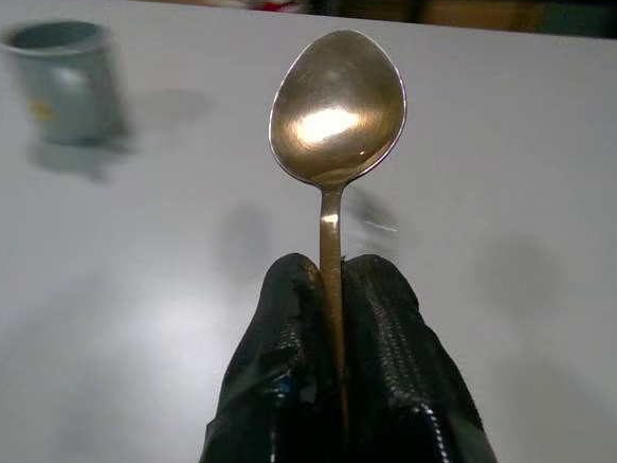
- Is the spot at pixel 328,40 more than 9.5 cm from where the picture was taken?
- Yes.
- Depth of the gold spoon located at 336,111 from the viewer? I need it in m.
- Its depth is about 0.128 m.
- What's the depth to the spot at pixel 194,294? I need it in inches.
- Somewhere near 9.7 in.
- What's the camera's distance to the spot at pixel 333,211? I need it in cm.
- Around 11.8 cm.
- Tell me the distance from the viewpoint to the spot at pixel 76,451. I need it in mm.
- The depth is 179 mm.
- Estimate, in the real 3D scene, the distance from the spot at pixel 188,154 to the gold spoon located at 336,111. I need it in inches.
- ~9.7 in
